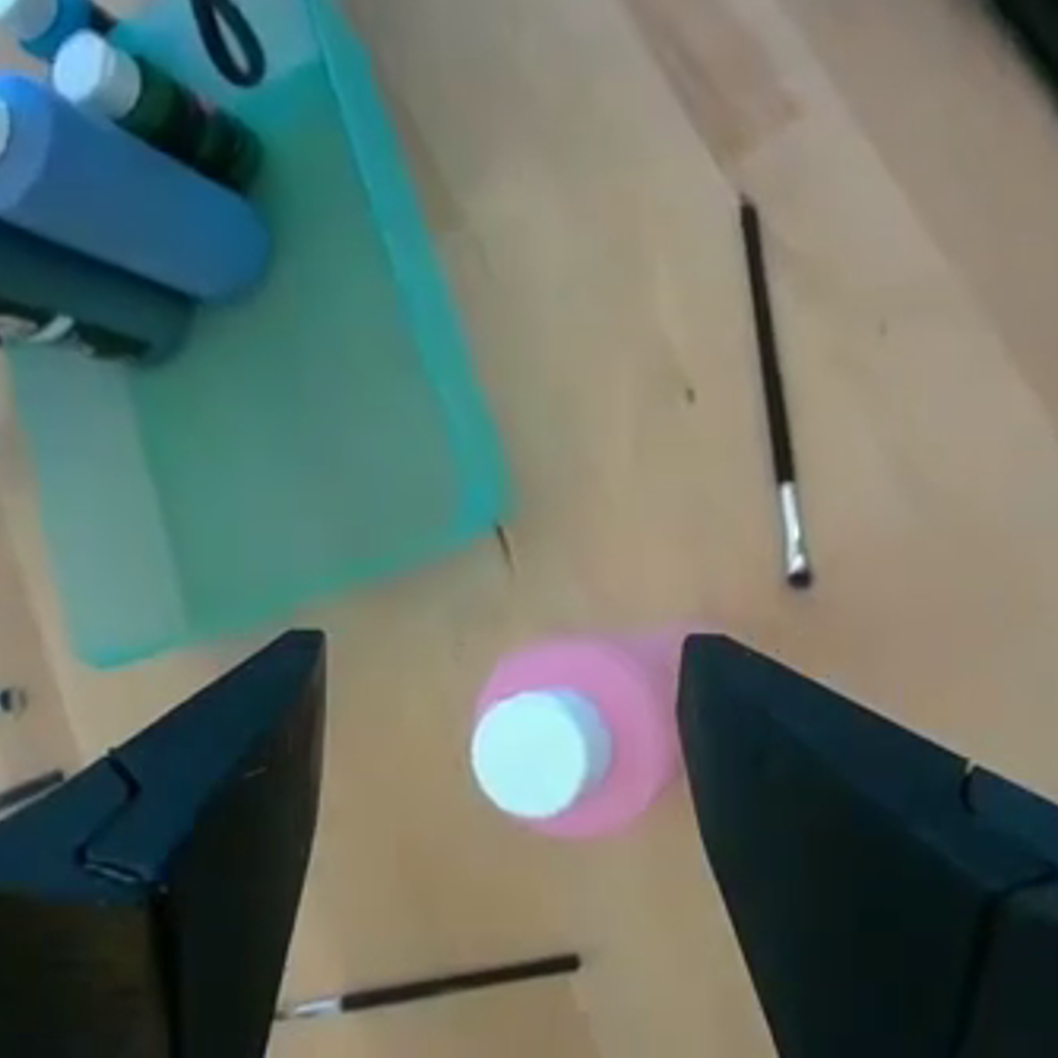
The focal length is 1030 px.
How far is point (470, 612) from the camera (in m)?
0.411
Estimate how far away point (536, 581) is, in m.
0.399
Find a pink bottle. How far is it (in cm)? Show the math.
Pixel: (574, 714)
Endpoints: (579, 638), (579, 837)
Span in the image = 837 - 638 = 199 px
Actual span ~ 4.7 cm
Distance = focal length * actual span / span in the image = 1030 * 4.7 / 199 = 24.3 cm
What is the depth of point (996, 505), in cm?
33.3
